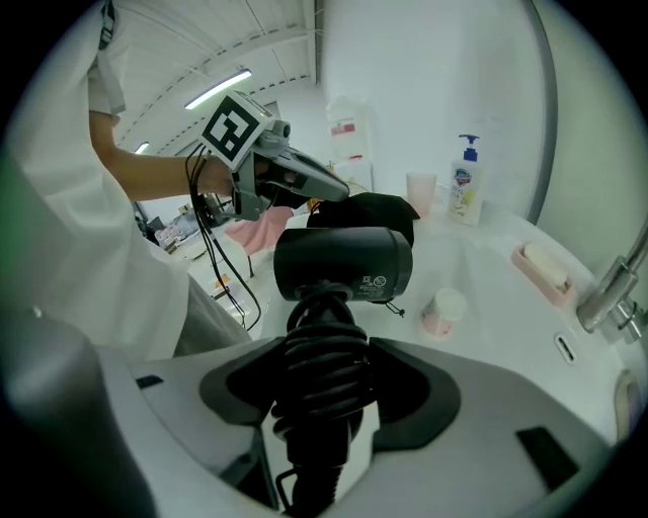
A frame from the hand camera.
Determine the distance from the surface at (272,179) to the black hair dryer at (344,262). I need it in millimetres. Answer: 135 mm.
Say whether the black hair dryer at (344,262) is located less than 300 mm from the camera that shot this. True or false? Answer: True.
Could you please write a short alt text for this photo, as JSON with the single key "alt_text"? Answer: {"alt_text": "Wrist camera view of a gripper at a white sink counter, with a person in a white shirt operating another device on the left"}
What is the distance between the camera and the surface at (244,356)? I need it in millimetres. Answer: 72 mm.
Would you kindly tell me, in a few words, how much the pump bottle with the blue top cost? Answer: Can't tell from the photo.
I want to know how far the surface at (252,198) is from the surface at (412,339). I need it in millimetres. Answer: 352 mm.
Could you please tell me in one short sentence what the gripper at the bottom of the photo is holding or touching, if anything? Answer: It is holding the ribbed black part attached to a black, rounded object.
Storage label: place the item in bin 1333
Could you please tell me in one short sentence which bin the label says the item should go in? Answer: The label says it should go in bin 1333.
